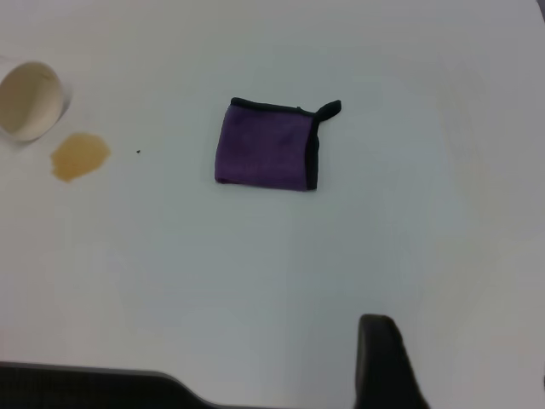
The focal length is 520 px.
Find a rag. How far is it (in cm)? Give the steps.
Location: (266, 144)
Opposite edges: (219, 136), (319, 146)
Span in pixels = sqrt((319 - 219)**2 + (146 - 136)**2) = 100 px
Real span ~ 11.4 cm
Depth = focal length * real span / span in pixels = 520 * 11.4 / 100 = 59.3 cm
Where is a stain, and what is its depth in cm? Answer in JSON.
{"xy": [79, 156], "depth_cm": 59.3}
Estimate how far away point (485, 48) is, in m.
0.69
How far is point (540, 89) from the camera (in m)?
0.65
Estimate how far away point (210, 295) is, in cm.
50.4
